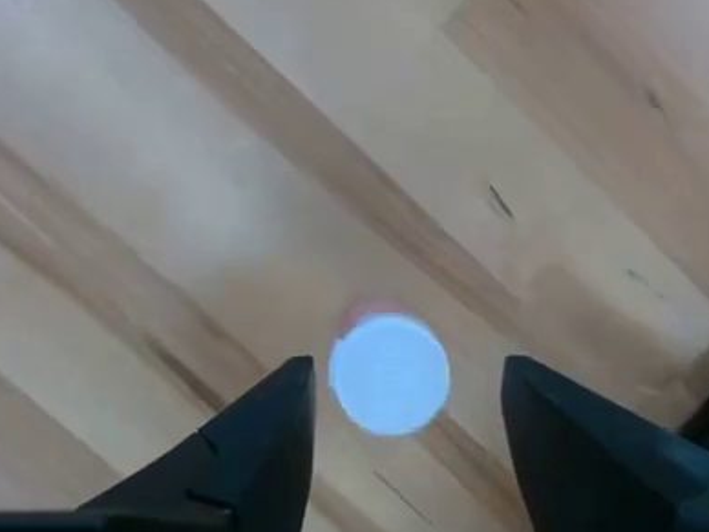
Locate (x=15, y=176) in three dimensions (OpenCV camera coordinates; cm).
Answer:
(-10.9, -2.9, 19.3)

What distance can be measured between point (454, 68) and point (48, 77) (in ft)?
0.424

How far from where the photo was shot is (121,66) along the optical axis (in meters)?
0.193

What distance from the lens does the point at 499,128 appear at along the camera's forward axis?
193 millimetres

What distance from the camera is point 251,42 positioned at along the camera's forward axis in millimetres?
191

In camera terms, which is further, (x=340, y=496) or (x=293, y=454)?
(x=340, y=496)

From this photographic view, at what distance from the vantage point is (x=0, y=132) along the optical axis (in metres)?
0.193

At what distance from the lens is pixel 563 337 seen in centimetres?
19.5

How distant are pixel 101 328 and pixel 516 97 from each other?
154 millimetres

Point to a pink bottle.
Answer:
[393, 373]

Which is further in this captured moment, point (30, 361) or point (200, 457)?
point (30, 361)

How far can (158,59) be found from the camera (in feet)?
0.633

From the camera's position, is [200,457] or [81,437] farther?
[81,437]

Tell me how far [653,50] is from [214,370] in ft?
0.579

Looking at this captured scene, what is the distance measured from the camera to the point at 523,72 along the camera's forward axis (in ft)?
0.629

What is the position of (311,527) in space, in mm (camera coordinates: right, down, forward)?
(-14, 88, 196)

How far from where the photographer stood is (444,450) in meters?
0.196

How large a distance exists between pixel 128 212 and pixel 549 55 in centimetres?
14.4
